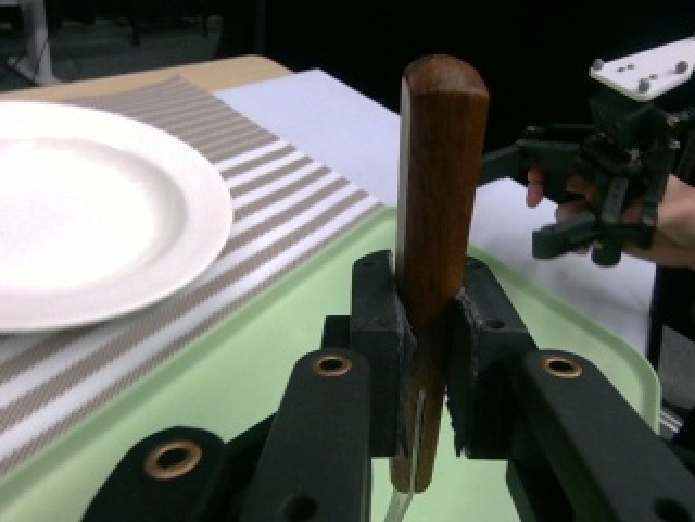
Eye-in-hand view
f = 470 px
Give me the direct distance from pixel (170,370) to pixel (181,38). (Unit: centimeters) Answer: Estimated: 257.0cm.
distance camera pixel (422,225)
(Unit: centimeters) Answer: It's 7.7cm away.
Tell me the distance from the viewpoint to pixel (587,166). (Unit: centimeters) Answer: Looks like 33.6cm.
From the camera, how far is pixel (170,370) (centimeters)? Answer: Approximately 25.5cm.
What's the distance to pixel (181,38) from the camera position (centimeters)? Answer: Maybe 241.5cm.
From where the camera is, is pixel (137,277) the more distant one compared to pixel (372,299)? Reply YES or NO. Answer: YES.
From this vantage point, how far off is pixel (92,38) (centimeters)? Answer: It's roughly 213.8cm from the lens.
